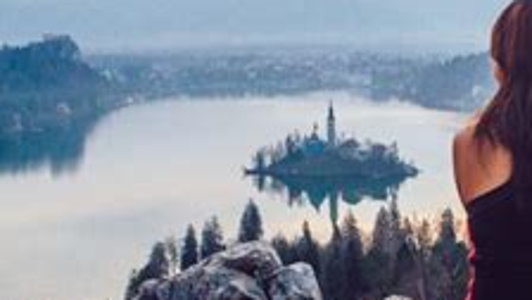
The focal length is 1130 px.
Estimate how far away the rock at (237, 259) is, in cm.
389.2
